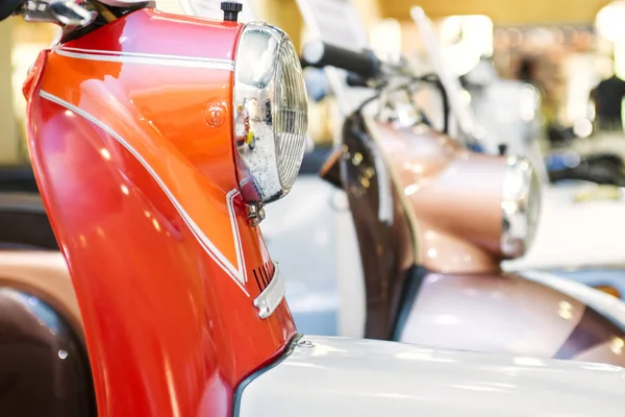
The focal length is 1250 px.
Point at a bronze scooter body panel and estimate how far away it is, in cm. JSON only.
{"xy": [376, 228], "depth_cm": 172.4}
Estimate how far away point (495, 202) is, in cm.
173.1
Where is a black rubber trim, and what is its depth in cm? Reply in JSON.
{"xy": [408, 298], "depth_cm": 170.8}
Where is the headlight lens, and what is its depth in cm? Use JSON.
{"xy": [268, 113], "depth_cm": 118.3}
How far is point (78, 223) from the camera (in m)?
1.19
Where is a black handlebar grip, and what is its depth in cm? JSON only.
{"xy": [342, 58], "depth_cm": 167.2}
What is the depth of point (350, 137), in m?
1.75
